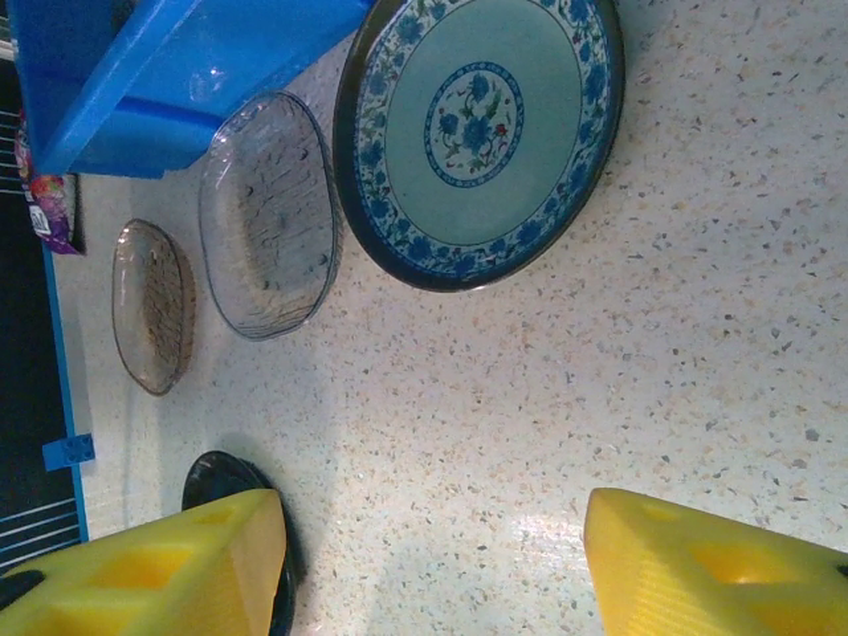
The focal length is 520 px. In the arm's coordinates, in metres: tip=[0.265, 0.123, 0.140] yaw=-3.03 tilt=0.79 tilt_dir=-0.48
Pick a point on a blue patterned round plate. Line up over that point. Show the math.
Blue patterned round plate: pixel (477, 127)
Spot straight below the gripper: (657, 401)
Offset right in the image ≈ -0.075 m
Offset up in the image ≈ 0.114 m
Image right, in the arm's axes = (cos(yaw), sin(yaw)) = (cos(-3.03), sin(-3.03)) = (-0.994, -0.111)
Image up, in the arm's axes = (-sin(yaw), cos(yaw)) = (0.111, -0.994)
Move = offset right × image right + offset up × image up = -0.075 × (-0.994, -0.111) + 0.114 × (0.111, -0.994) = (0.087, -0.105) m
New position = tip + move = (0.265, 0.123) + (0.087, -0.105) = (0.352, 0.018) m
Distance to move = √(0.087² + (-0.105)²) = 0.136 m
Lined up before the move (within 0.02 m)? 0.136 ≥ 0.02, so no
